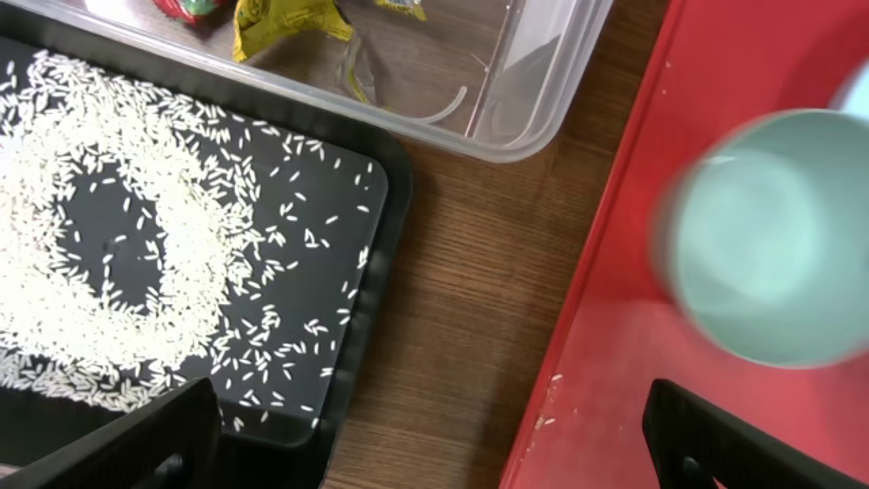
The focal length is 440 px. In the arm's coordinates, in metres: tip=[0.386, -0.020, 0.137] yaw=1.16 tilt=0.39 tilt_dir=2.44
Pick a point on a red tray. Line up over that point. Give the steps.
Red tray: pixel (752, 56)
Where the gripper would land: (402, 285)
Offset right in the image ≈ 0.198 m
Offset up in the image ≈ 0.129 m
Image right, in the arm's axes = (cos(yaw), sin(yaw)) = (cos(1.16), sin(1.16)) = (0.399, 0.917)
Image up, in the arm's axes = (-sin(yaw), cos(yaw)) = (-0.917, 0.399)
Move = offset right × image right + offset up × image up = 0.198 × (0.399, 0.917) + 0.129 × (-0.917, 0.399) = (-0.039, 0.233) m
Goal = tip + move = (0.386, -0.020) + (-0.039, 0.233) = (0.347, 0.213) m
Length of the move = √((-0.039)² + 0.233²) = 0.236 m
Already lined up (within 0.02 m)? 0.236 ≥ 0.02, so no
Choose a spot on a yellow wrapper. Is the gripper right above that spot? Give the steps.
Yellow wrapper: pixel (296, 21)
Where the gripper would land: (402, 285)
Offset right in the image ≈ -0.047 m
Offset up in the image ≈ 0.123 m
Image right, in the arm's axes = (cos(yaw), sin(yaw)) = (cos(1.16), sin(1.16)) = (0.399, 0.917)
Image up, in the arm's axes = (-sin(yaw), cos(yaw)) = (-0.917, 0.399)
Move = offset right × image right + offset up × image up = -0.047 × (0.399, 0.917) + 0.123 × (-0.917, 0.399) = (-0.132, 0.006) m
Goal = tip + move = (0.386, -0.020) + (-0.132, 0.006) = (0.254, -0.014) m
Length of the move = √((-0.132)² + 0.006²) = 0.132 m
Lined up (within 0.02 m)? 0.132 ≥ 0.02, so no
